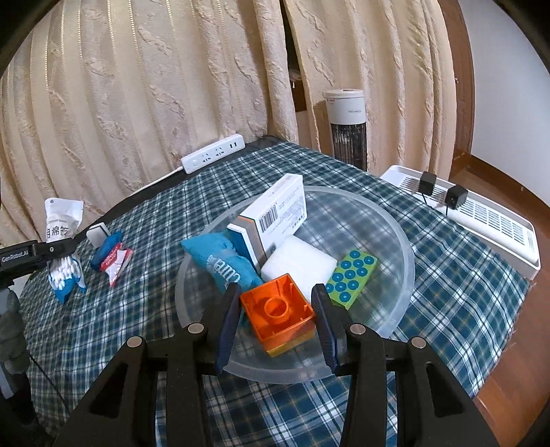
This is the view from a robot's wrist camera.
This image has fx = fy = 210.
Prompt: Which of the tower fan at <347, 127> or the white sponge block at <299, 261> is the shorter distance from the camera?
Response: The white sponge block.

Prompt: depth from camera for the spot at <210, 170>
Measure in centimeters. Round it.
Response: Around 50 centimeters.

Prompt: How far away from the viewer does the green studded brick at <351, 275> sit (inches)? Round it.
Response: Around 7 inches.

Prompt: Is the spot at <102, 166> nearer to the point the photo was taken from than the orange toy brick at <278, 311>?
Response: No.

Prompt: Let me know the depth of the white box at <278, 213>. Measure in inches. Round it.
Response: Around 8 inches.

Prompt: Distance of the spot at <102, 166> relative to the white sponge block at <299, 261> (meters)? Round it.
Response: Around 0.60 meters.

